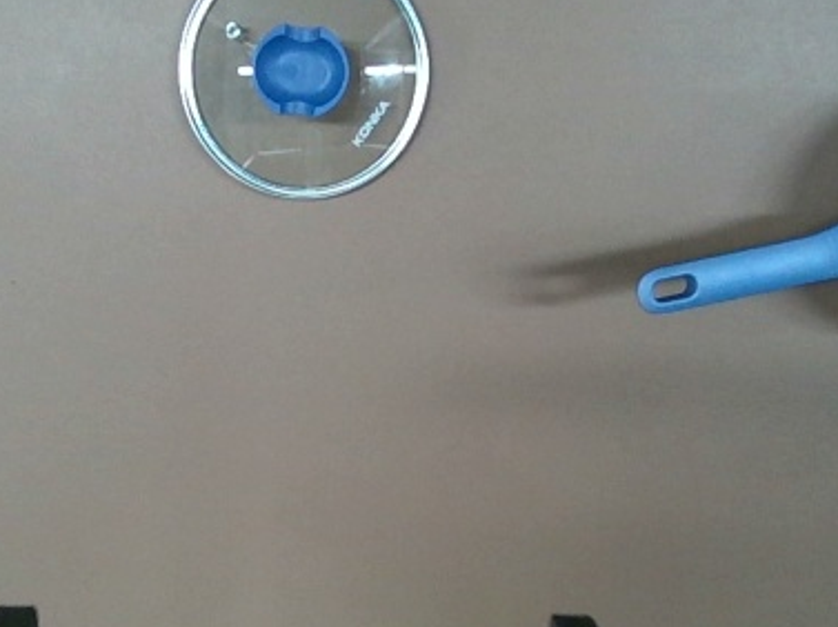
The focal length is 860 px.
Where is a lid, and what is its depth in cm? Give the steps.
Position in the image: (305, 72)
Edge pixels: (178, 68), (427, 68)
Size in the image = 427 − 178 = 249 px
True size ≈ 17.3 cm
Depth = focal length × true size / size in the image = 860 × 17.3 / 249 = 59.8 cm
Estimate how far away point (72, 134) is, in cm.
61.0
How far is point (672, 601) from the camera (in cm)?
68.7
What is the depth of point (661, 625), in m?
0.692
